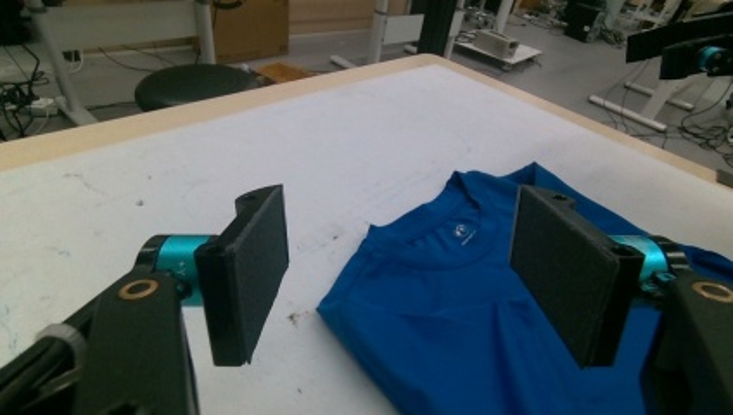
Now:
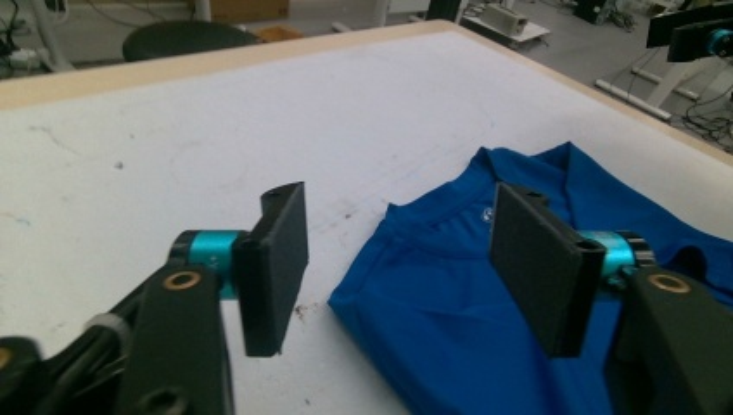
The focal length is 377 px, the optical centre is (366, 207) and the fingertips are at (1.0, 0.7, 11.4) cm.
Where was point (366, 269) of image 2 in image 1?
[350, 280]
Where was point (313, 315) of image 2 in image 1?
[304, 321]
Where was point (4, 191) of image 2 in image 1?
[47, 228]
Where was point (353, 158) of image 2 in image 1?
[340, 186]
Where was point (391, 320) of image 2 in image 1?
[369, 322]
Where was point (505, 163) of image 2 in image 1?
[477, 184]
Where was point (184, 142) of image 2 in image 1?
[194, 180]
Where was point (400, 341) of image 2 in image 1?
[376, 338]
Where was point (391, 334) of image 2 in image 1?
[368, 332]
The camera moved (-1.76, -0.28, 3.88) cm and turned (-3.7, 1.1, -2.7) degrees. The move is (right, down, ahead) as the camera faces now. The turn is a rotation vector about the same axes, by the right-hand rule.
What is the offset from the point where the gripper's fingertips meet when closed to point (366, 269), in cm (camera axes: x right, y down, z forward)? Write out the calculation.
Same point in image 1: (350, 280)
Lens distortion: small
With the camera's turn undone = (350, 280) rotated by (3.7, -1.1, 2.7) degrees = (340, 254)
Disparity in x = 340 − 366 = -26 px
Pixels from centre = 340 − 366 = -26 px
Depth = (focal length × move right − pixels from centre × move ahead) ÷ disparity = (377 × (-1.76) − (-26) × 3.88) ÷ (-26) = (-663.52 − (-100.88)) ÷ (-26) = -562.64 ÷ (-26) = 21.6 cm
Right of the camera = (x − centre x) × depth ÷ focal length = (366 − 366) × 21.6 ÷ 377 = 0.0 cm
Down from the camera = (y − centre y) × depth ÷ focal length = (269 − 207) × 21.6 ÷ 377 = 3.6 cm
Offset = (right, down, depth) − fingertips = (0.0, 3.6, 21.6) − (1.0, 0.7, 11.4) = (-1.0, 2.9, 10.2) cm
Between the fingers? no
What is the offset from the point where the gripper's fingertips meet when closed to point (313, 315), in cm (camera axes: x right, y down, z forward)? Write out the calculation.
Same point in image 1: (304, 321)
Lens distortion: small
With the camera's turn undone = (304, 321) rotated by (3.7, -1.1, 2.7) degrees = (293, 292)
Disparity in y = 292 − 315 = -23 px
Pixels from centre = 292 − 207 = 85 px
Depth = (focal length × move down − pixels from centre × move ahead) ÷ disparity = (377 × (-0.28) − 85 × 3.88) ÷ (-23) = (-105.56 − 329.8) ÷ (-23) = -435.36 ÷ (-23) = 18.9 cm
Right of the camera = (x − centre x) × depth ÷ focal length = (313 − 366) × 18.9 ÷ 377 = -2.7 cm
Down from the camera = (y − centre y) × depth ÷ focal length = (315 − 207) × 18.9 ÷ 377 = 5.4 cm
Offset = (right, down, depth) − fingertips = (-2.7, 5.4, 18.9) − (1.0, 0.7, 11.4) = (-3.7, 4.7, 7.5) cm
Between the fingers? no
